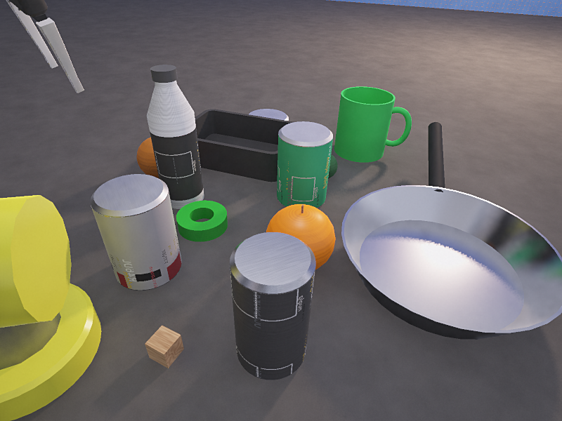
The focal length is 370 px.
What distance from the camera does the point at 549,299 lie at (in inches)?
14.57

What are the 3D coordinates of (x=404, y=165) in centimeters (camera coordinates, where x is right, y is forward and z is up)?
(21.9, 64.9, 8.1)

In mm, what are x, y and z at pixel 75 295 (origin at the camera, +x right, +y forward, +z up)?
(-198, 352, -82)

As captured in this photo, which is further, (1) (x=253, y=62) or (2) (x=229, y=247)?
(1) (x=253, y=62)

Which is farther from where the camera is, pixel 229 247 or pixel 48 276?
pixel 229 247

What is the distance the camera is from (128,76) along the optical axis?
3.332ft

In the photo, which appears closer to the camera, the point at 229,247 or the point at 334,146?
the point at 229,247

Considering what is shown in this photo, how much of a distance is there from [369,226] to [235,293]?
0.870 ft

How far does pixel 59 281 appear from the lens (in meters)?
0.299

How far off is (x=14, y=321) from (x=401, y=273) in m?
0.372

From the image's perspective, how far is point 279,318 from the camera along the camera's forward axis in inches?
10.65

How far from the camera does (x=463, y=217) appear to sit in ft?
1.632

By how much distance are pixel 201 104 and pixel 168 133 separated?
1.418 ft

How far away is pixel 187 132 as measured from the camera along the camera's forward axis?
0.469m

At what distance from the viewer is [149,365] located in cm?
33.3

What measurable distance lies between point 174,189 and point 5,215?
0.266 m

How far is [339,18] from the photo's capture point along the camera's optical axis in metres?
1.887
